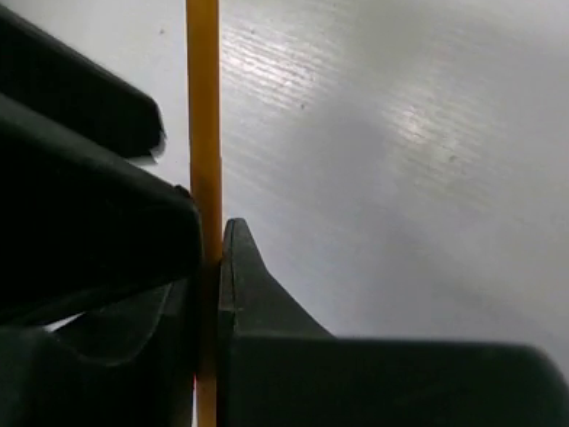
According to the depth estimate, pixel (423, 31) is 21.7 cm from the camera.
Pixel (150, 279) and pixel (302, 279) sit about 15.1 cm from each other.
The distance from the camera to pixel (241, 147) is 24.4 cm.
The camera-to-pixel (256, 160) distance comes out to 24.1 cm.
